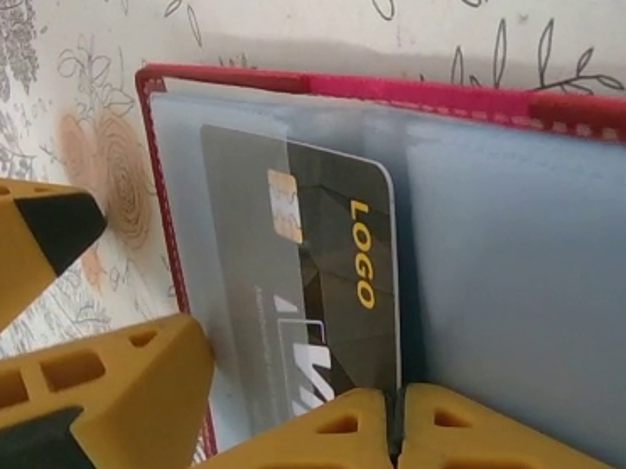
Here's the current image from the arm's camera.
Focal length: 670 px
Query: What left-right shift would put the TCP in line with the dark credit card?
Result: Left 0.6 inches
Query: How far off is the dark credit card from whoever took this picture?
Result: Approx. 4.0 inches
